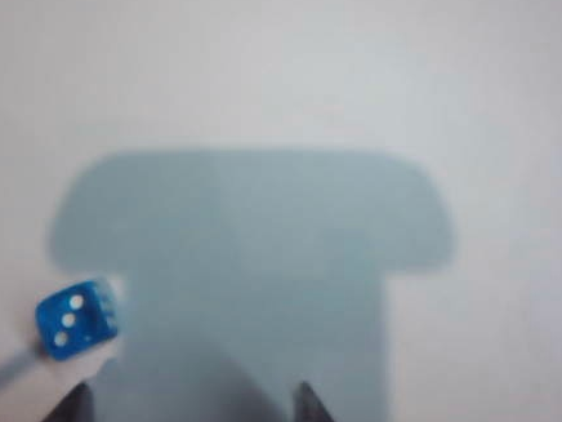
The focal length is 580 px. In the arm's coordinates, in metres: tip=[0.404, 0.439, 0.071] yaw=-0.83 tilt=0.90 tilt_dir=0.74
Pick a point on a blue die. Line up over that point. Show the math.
Blue die: at (76, 318)
Spot straight below the gripper: (204, 380)
Error right in the image ≈ -0.023 m
Error up in the image ≈ 0.010 m
Image right, in the arm's axes = (cos(yaw), sin(yaw)) = (cos(-0.83), sin(-0.83)) = (0.675, -0.738)
Image up, in the arm's axes = (-sin(yaw), cos(yaw)) = (0.738, 0.675)
Move = error right × image right + error up × image up = -0.023 × (0.675, -0.738) + 0.010 × (0.738, 0.675) = (-0.008, 0.024) m
Target = tip + move = (0.404, 0.439) + (-0.008, 0.024) = (0.396, 0.463) m
Distance to move = √((-0.008)² + 0.024²) = 0.025 m
Lined up to begin with (within 0.02 m)? 0.025 ≥ 0.02, so no
